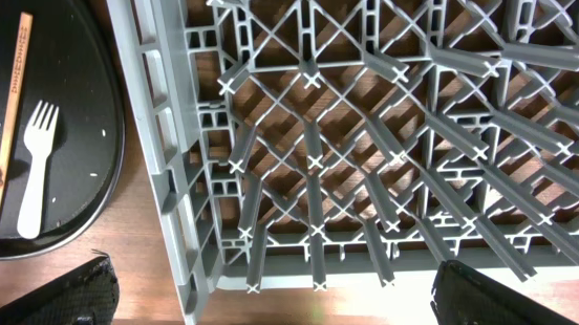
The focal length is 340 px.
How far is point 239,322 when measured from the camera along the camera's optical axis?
417 mm

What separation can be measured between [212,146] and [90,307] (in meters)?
0.244

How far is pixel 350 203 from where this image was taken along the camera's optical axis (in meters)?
0.345

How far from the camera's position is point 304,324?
1.362 feet

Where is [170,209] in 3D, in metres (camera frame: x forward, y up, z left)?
(0.239, -0.033, 0.085)

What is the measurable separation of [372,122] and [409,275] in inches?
6.44

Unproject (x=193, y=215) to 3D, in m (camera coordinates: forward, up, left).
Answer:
(0.283, -0.044, 0.080)

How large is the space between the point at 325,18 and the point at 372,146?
0.123m

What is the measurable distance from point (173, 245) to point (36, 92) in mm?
202

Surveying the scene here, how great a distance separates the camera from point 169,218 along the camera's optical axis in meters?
0.237

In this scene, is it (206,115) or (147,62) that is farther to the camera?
(206,115)

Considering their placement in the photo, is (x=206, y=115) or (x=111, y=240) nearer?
(x=206, y=115)

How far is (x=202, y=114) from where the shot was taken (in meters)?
0.298

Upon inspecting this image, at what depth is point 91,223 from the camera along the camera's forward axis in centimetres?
33.1

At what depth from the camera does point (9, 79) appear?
0.296 metres

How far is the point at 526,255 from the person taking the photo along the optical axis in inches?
13.63

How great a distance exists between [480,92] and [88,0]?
0.329m

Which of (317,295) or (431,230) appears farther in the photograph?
(317,295)

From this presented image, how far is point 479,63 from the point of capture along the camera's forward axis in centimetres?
20.8

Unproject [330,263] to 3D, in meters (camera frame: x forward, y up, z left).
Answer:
(0.351, -0.103, -0.042)

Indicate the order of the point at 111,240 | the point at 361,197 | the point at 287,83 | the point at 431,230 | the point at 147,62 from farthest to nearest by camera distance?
the point at 111,240
the point at 361,197
the point at 431,230
the point at 287,83
the point at 147,62

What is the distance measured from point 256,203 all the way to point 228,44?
13.3 cm

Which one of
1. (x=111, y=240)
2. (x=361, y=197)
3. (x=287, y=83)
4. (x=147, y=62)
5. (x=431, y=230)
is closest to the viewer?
(x=147, y=62)
